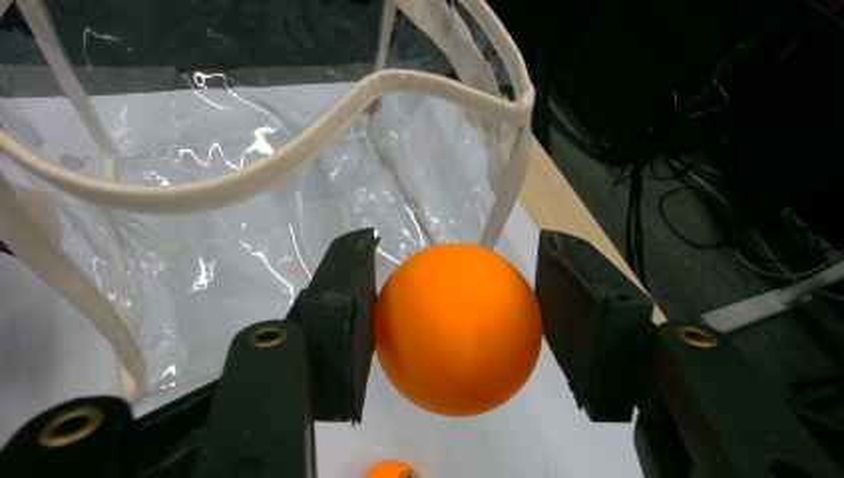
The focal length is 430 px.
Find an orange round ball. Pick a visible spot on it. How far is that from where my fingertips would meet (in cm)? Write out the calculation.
Where the fingertips would meet: at (455, 263), depth ≈ 11.2 cm
Orange round ball: at (458, 329), depth ≈ 8.4 cm
Forward = object depth - fingertip depth = 8.4 - 11.2 = -2.8 cm
Right of the fingertips ≈ -0.2 cm
Down from the fingertips ≈ 1.1 cm
Total distance = √(forward² + right² + down²) = √((-2.8)² + (-0.2)² + 1.1²) = 3.0 cm
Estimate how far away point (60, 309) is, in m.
0.28
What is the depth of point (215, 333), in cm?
29.4
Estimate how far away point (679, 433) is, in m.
0.06
